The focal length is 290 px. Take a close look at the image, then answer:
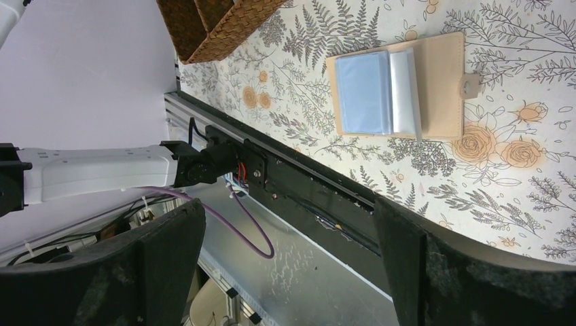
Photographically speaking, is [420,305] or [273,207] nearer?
[420,305]

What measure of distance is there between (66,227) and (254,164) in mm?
529

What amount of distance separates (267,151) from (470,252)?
18.55 inches

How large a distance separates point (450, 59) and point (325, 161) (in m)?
0.22

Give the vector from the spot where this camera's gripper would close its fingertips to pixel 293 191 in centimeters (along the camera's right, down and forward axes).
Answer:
(0.5, 2.7, 37.1)

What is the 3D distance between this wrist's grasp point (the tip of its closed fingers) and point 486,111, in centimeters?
24.0

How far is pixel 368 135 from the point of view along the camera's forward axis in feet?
1.24

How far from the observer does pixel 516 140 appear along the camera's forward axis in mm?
270

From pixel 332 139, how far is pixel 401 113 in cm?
12.2

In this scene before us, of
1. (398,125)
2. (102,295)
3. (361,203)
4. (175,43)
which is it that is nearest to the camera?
(102,295)

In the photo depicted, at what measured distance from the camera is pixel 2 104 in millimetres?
546

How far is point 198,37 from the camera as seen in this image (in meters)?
0.51

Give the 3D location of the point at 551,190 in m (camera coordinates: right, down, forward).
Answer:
(0.237, 0.022, 0.264)

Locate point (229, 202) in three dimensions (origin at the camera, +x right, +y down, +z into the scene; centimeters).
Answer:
(-14.7, 8.5, 70.3)

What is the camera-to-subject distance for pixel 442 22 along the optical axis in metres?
0.28

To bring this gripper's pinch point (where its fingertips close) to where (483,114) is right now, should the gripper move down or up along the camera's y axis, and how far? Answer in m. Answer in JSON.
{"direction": "up", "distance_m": 0.069}

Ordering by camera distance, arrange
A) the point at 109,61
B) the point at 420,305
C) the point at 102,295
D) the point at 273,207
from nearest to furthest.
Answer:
the point at 102,295 → the point at 420,305 → the point at 273,207 → the point at 109,61

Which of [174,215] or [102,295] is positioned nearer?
[102,295]

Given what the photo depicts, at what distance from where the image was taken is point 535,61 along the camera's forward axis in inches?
9.57

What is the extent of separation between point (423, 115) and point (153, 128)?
2.303 feet

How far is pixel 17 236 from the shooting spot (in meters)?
0.65

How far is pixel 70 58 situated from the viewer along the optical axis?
1.939ft

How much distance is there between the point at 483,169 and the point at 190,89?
588 millimetres

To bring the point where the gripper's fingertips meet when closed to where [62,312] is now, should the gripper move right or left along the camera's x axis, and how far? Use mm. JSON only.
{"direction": "left", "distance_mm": 45}

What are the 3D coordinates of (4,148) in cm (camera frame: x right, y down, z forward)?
(-35.2, -2.2, 35.8)

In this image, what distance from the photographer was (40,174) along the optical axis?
1.165 ft

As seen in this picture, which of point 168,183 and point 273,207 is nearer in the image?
point 168,183
